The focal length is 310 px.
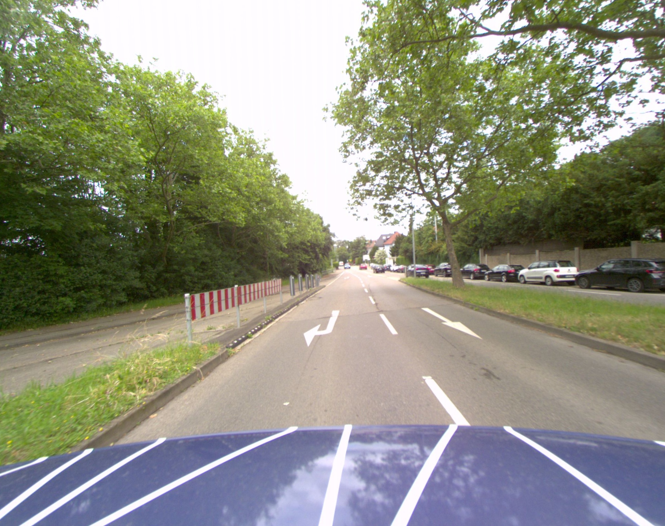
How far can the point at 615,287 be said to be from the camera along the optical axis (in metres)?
14.4

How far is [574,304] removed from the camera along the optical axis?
362 inches

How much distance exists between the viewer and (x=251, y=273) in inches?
1222

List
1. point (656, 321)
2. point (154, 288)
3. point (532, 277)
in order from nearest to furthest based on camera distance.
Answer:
point (656, 321)
point (154, 288)
point (532, 277)

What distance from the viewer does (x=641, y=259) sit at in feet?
54.4

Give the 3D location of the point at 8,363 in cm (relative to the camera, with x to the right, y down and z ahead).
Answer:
(-772, 240, 787)

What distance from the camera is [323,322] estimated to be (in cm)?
986

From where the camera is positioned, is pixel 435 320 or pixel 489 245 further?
pixel 489 245

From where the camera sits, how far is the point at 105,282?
1387cm

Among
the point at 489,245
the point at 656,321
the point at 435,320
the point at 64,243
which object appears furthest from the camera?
the point at 489,245

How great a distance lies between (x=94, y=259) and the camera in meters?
13.0

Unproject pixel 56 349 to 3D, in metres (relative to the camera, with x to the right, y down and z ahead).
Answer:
(-7.86, 2.47, 9.35)

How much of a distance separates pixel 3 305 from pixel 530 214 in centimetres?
3018

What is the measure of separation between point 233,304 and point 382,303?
7.28 metres

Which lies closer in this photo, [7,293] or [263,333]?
[263,333]

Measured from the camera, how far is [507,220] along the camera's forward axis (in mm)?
27108

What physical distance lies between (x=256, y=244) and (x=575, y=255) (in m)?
30.0

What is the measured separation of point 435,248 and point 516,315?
3840cm

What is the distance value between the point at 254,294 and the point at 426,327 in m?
5.33

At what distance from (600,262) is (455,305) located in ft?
48.0

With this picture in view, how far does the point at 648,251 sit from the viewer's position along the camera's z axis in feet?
53.3

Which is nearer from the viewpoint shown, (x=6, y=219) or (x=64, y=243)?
(x=6, y=219)

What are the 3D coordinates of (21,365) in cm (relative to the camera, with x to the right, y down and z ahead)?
(-702, 233, 743)
